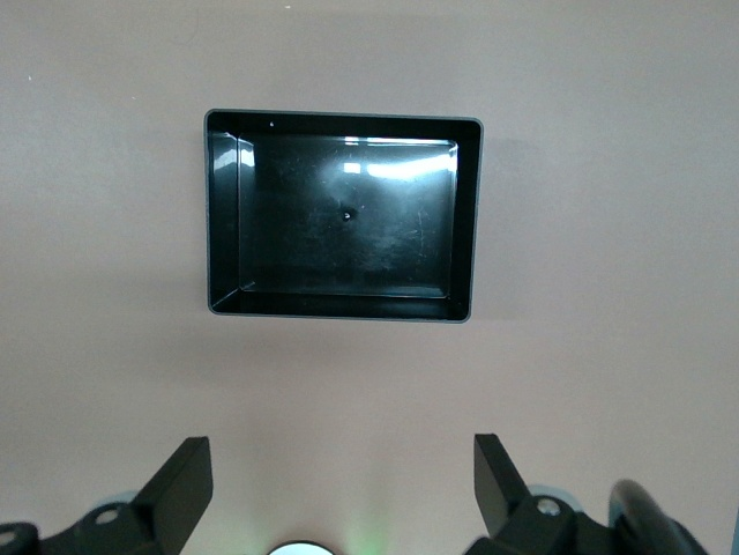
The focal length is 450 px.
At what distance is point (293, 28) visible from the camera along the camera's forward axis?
23.13 inches

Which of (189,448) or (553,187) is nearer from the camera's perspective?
(189,448)

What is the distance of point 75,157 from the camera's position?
61.4 centimetres

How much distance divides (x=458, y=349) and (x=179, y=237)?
0.432 m

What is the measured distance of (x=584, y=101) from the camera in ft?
1.960

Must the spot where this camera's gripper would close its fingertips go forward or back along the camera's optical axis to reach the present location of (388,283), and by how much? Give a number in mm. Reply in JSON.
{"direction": "forward", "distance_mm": 477}

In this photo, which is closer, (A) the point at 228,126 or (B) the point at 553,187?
(A) the point at 228,126

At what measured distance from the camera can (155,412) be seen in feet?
2.204

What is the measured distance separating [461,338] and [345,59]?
1.367ft

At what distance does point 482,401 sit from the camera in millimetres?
665

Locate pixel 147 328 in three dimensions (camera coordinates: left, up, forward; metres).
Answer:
(0.330, -0.073, 0.652)

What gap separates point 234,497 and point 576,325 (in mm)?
582

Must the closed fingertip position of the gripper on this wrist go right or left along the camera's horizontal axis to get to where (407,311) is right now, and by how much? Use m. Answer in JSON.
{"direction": "right", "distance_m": 0.058}

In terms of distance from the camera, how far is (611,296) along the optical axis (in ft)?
2.094

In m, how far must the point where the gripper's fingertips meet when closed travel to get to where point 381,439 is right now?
0.544

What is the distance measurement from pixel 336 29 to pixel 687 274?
0.595 m

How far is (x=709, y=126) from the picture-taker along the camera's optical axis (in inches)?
23.65

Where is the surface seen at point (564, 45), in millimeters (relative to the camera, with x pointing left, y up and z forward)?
(-254, 309, 587)

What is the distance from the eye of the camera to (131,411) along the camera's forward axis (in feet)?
2.204

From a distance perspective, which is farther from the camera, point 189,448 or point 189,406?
point 189,406

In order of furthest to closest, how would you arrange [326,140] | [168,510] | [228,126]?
1. [326,140]
2. [228,126]
3. [168,510]

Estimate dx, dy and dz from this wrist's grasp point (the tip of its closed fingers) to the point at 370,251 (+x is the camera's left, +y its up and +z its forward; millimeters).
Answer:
(-7, 99, 469)

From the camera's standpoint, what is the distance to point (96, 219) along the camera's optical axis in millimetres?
627

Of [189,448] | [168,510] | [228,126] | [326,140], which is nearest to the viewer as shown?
[168,510]

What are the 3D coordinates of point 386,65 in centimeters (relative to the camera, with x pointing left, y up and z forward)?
(-1.8, 28.5, 59.4)

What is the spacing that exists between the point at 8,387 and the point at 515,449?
77.2 cm

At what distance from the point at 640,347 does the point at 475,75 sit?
454 mm
